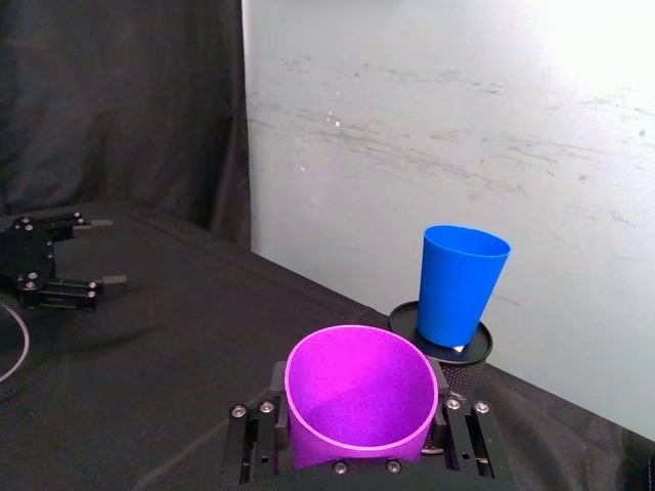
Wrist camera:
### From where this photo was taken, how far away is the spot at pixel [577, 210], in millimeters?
583 mm

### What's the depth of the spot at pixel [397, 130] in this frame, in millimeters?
737 mm

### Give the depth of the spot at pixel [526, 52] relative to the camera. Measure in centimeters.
57.3 cm

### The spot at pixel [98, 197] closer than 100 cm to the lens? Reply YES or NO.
YES

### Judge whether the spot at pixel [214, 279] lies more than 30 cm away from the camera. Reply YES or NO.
YES

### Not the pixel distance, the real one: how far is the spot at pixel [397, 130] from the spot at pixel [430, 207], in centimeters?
15.3 cm

